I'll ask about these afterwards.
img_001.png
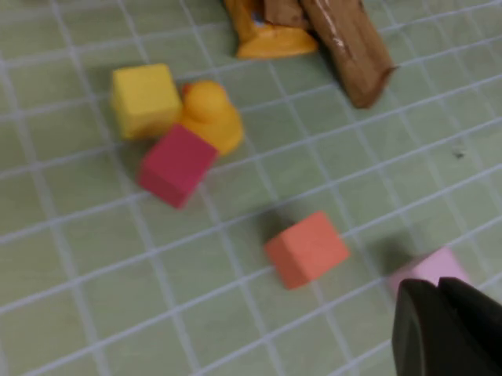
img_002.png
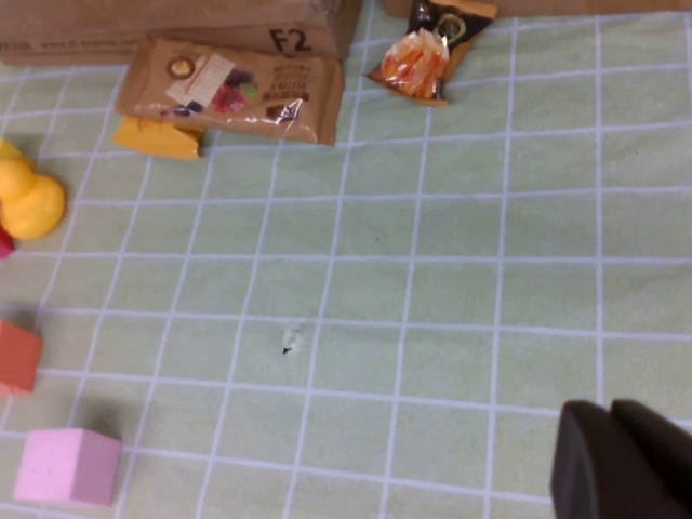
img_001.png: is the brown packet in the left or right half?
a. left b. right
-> b
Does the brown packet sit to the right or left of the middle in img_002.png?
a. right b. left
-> b
